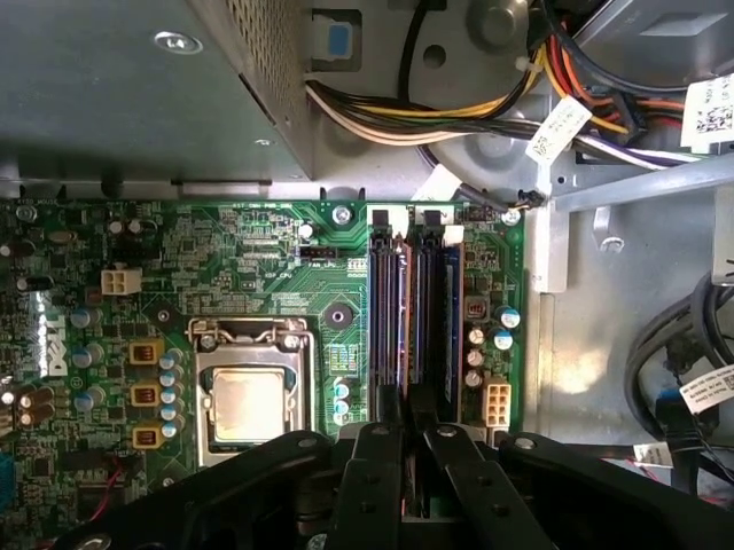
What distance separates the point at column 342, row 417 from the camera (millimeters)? Measured from the camera, the point at column 342, row 417 is 200 mm away.
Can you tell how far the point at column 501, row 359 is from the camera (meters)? From where the picture was taken, the point at column 501, row 359 is about 0.197 m away.
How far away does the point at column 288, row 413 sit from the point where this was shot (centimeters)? The point at column 288, row 413 has a depth from the camera of 19.4 cm.
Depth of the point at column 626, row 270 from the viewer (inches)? The point at column 626, row 270 appears at a camera distance of 8.5 in.
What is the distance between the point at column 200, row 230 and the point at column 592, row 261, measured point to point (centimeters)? The estimated distance from the point at column 592, row 261 to the point at column 200, row 230 is 18.0 cm.
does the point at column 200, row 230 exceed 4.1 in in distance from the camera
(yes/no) Yes.
